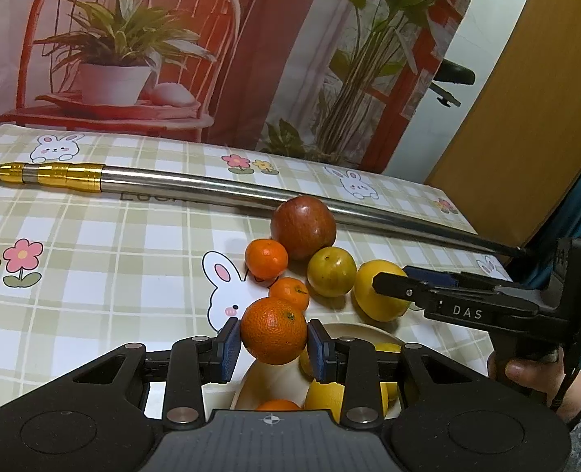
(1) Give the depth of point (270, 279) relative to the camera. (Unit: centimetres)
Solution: roughly 26.5 centimetres
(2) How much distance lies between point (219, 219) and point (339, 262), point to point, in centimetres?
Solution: roughly 13.1 centimetres
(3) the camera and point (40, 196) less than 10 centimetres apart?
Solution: no
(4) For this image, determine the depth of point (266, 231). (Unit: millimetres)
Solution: roughly 323 millimetres
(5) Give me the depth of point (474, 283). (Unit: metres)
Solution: roughly 0.246 metres
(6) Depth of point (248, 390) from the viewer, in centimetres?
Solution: roughly 17.1 centimetres
